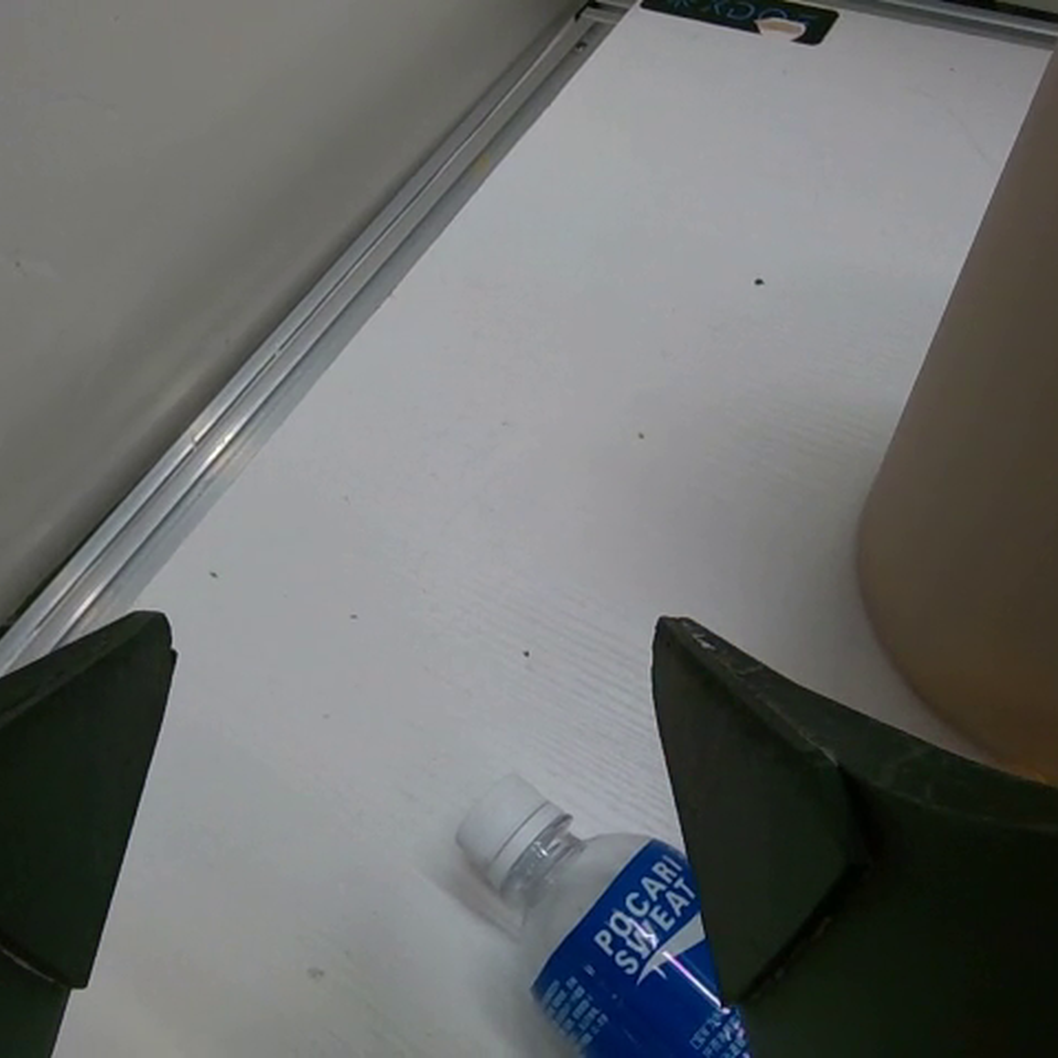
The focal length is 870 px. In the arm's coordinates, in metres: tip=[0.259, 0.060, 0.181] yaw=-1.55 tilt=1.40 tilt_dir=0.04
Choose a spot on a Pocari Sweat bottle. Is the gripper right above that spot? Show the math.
Pocari Sweat bottle: pixel (618, 959)
Going straight down, the gripper lands at: (470, 809)
Offset right in the image ≈ 0.040 m
Offset up in the image ≈ -0.044 m
Image right, in the arm's axes = (cos(yaw), sin(yaw)) = (cos(-1.55), sin(-1.55)) = (0.021, -1.000)
Image up, in the arm's axes = (-sin(yaw), cos(yaw)) = (1.000, 0.021)
Move = offset right × image right + offset up × image up = 0.040 × (0.021, -1.000) + (-0.044) × (1.000, 0.021) = (-0.043, -0.041) m
Target = tip + move = (0.259, 0.060) + (-0.043, -0.041) = (0.216, 0.019) m
Distance to move = √((-0.043)² + (-0.041)²) = 0.059 m
Lined up (within 0.02 m)? 0.059 ≥ 0.02, so no
